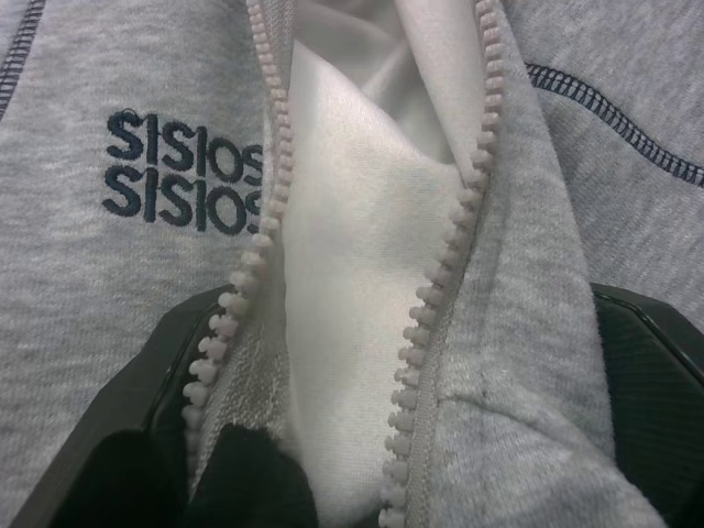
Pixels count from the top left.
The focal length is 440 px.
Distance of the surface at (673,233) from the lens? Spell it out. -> Four inches
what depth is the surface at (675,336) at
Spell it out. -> Three inches
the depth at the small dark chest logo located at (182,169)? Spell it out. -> Four inches
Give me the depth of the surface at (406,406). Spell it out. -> Three inches
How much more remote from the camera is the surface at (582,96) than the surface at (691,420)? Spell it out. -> Two inches
